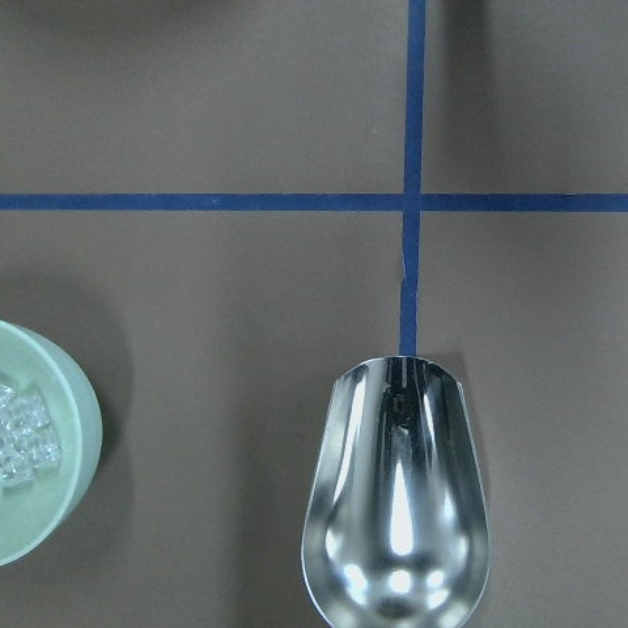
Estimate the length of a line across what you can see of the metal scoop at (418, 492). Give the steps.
Real span: about 9.3 cm
Edge pixels: (312, 492), (483, 492)
Span in pixels = 483 - 312 = 171 px
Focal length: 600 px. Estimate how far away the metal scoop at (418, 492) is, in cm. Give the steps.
Depth = focal length * real span / span in pixels = 600 * 9.3 / 171 = 32.6 cm
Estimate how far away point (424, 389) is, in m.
0.34
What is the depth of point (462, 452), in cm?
33.2
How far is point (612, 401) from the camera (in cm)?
34.3
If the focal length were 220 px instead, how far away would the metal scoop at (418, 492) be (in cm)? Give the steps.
Depth = focal length * real span / span in pixels = 220 * 9.3 / 171 = 12.0 cm
